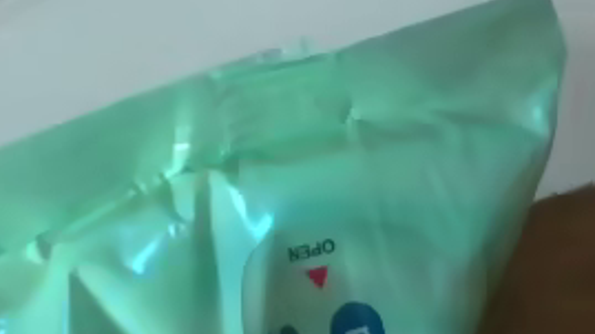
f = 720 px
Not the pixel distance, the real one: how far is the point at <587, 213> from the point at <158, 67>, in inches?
Straight line: 13.9 in.
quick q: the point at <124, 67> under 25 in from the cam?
Yep.
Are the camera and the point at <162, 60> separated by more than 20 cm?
Yep.
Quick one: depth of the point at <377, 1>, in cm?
Close to 43.8 cm.
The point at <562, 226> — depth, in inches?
Looks like 22.4 in.
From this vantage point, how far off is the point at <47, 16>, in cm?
It's roughly 44.2 cm from the lens.
